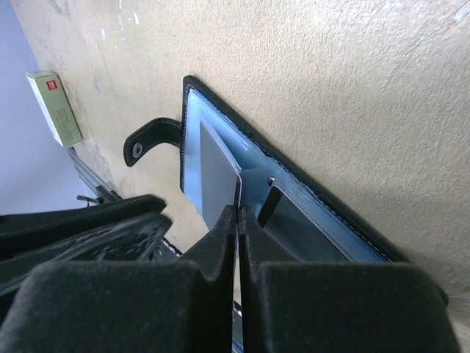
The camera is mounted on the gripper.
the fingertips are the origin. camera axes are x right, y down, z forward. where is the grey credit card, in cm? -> (-1.2, -2.0, 1.1)
